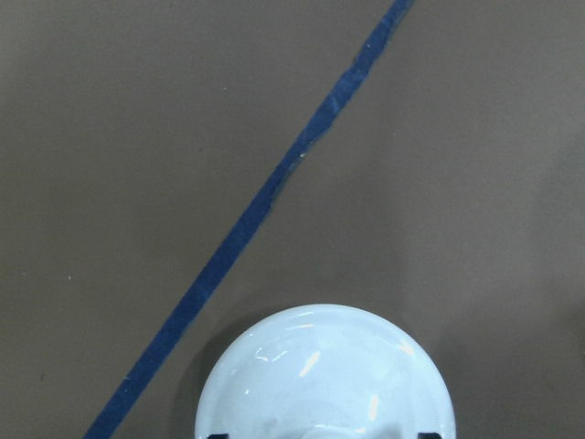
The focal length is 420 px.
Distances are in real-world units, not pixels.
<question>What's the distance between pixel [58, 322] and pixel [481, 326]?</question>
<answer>18.7 cm</answer>
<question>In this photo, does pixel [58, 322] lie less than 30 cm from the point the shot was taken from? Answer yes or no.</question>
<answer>Yes</answer>
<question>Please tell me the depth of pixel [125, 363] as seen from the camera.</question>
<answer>18.6 cm</answer>
